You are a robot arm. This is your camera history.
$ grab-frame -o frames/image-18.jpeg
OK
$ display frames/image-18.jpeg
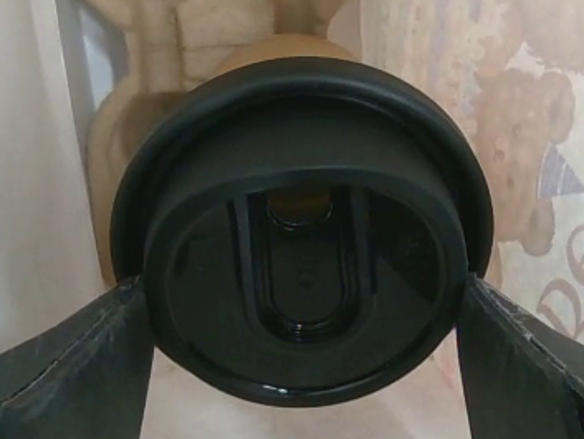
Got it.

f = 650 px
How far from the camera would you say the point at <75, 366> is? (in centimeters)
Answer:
9.4cm
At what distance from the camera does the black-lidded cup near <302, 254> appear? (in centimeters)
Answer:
14.3cm
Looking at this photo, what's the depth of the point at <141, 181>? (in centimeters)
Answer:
14.0cm
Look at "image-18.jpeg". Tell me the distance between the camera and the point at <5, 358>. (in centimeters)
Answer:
9.6cm
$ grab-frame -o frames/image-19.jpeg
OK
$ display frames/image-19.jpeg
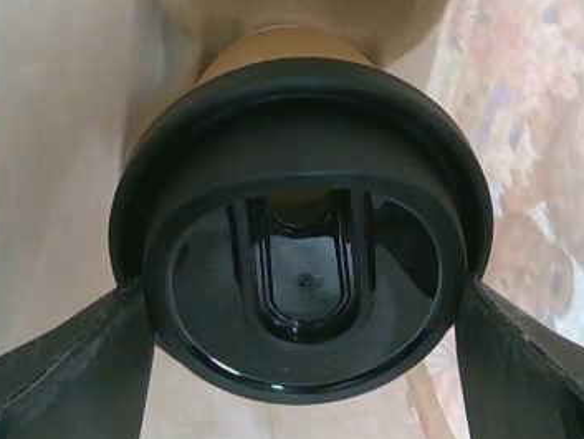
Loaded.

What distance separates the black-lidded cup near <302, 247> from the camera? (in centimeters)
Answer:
13.1cm
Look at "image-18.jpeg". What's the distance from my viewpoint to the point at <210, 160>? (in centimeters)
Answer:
12.9cm
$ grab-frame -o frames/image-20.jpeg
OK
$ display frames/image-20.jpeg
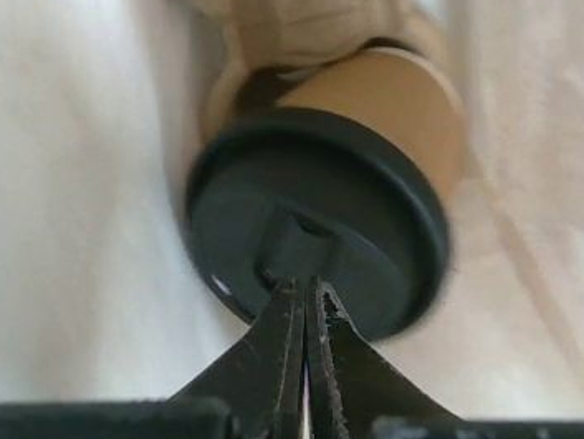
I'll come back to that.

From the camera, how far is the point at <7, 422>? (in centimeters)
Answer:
3.4cm
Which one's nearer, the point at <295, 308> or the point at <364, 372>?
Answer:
the point at <364, 372>
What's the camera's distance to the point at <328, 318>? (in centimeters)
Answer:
11.4cm
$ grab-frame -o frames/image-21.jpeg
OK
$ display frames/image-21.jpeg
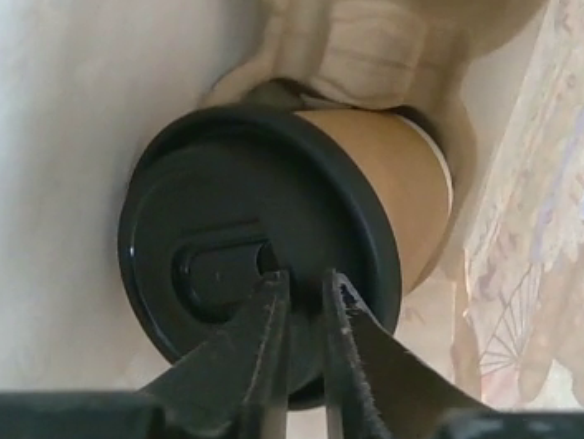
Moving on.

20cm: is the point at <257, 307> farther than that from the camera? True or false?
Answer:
false
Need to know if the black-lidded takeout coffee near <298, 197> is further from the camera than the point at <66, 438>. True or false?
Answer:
true
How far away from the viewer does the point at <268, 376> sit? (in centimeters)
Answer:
9.9cm
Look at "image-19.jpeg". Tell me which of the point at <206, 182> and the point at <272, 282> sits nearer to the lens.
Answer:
the point at <206, 182>
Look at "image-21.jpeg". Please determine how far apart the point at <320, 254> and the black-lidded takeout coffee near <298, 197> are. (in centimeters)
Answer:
1.4cm
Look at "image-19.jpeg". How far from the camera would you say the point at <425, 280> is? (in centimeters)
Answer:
13.4cm
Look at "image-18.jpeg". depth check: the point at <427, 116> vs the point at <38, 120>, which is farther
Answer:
the point at <38, 120>
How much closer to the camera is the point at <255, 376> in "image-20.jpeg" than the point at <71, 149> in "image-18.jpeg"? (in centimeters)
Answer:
17.0cm
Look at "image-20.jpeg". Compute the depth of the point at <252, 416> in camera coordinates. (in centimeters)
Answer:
7.4cm
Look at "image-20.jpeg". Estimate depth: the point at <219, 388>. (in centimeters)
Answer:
8.4cm
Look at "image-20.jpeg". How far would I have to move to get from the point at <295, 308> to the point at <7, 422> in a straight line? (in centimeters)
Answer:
8.7cm
